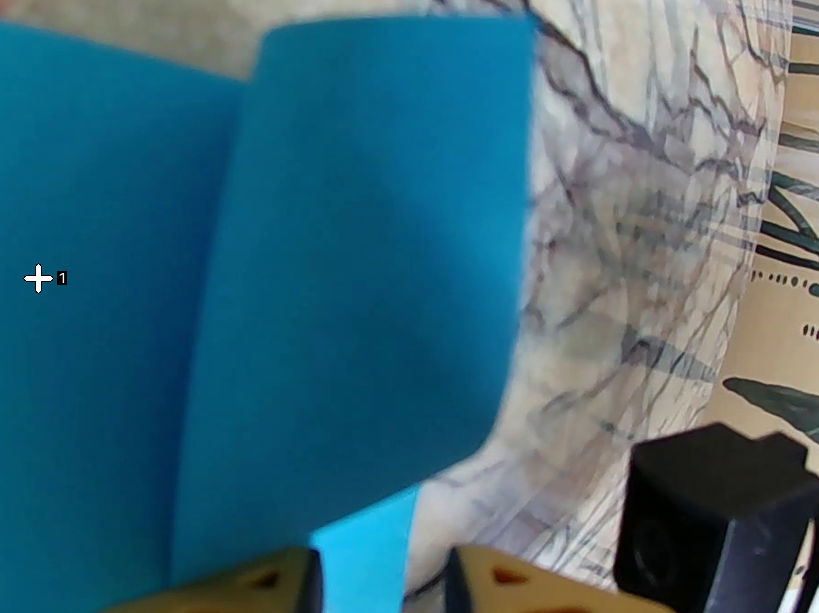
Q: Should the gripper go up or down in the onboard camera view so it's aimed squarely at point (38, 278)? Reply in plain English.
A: It has to go up to point at point (38, 278).
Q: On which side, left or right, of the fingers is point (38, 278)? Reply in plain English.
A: Looks like left.
